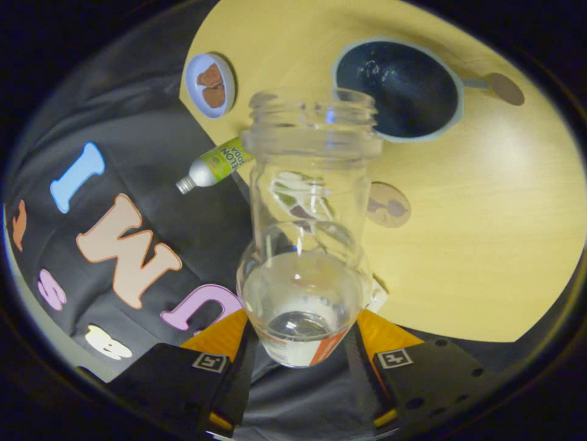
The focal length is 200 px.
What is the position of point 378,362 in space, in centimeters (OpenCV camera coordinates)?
(3.6, 7.0, 5.9)

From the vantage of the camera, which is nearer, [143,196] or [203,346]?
[203,346]

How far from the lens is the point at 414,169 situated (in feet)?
0.696

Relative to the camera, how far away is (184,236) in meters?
0.593

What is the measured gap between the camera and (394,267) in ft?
1.264

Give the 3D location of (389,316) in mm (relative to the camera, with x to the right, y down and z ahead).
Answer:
(350, 402, 590)

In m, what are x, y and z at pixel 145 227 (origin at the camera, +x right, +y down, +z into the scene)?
(-0.488, 0.020, 0.525)

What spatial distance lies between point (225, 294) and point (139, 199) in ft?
1.606

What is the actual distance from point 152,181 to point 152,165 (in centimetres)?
6.5

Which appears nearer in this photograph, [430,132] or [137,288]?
[430,132]

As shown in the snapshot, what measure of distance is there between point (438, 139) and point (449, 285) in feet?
1.005

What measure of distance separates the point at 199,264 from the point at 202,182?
421 mm

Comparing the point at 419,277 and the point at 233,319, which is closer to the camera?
the point at 233,319

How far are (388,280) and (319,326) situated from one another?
1.436 feet

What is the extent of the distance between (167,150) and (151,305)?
61.4 centimetres

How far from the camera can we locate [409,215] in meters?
0.267

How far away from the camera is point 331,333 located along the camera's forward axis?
0.080 metres

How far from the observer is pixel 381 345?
3.00 inches

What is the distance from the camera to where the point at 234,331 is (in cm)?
9.8

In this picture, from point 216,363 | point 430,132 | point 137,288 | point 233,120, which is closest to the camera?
point 216,363

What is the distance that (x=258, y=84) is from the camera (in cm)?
26.3

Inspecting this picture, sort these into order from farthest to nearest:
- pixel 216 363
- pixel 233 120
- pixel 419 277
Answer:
pixel 233 120 > pixel 419 277 > pixel 216 363

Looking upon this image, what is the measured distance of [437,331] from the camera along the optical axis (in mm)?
402
